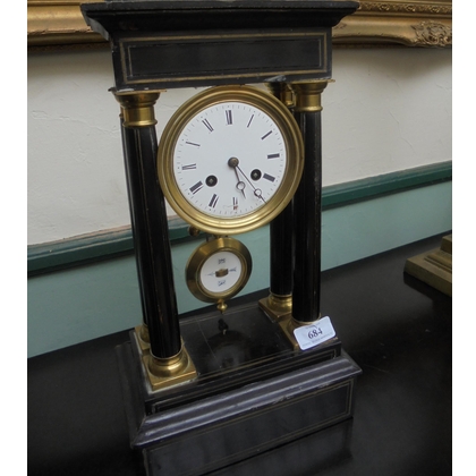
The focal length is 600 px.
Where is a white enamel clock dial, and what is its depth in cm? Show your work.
Pixel: (230, 159)
Endpoints: (187, 220), (274, 98)
Span in pixels = sqrt((274 - 187)**2 + (220 - 98)**2) = 150 px
Real span ~ 11.5 cm
Depth = focal length * real span / span in pixels = 600 * 11.5 / 150 = 46.0 cm
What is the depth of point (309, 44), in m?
0.452
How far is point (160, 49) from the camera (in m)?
0.423
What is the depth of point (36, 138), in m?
0.555
